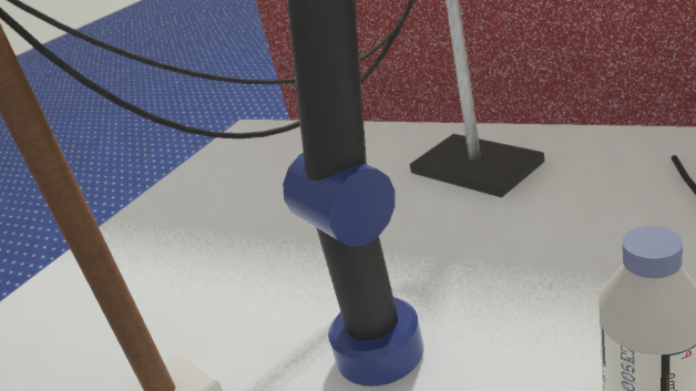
- further back: the point at 270,8 or the bottle near 653,345: the point at 270,8
- straight-line distance the point at 0,99 to the point at 396,238: 372 millimeters
- nearest to cam (the point at 645,236|the point at 687,249): the point at 645,236
- the point at 645,236 to the bottle near 653,345 straight line: 58 millimeters
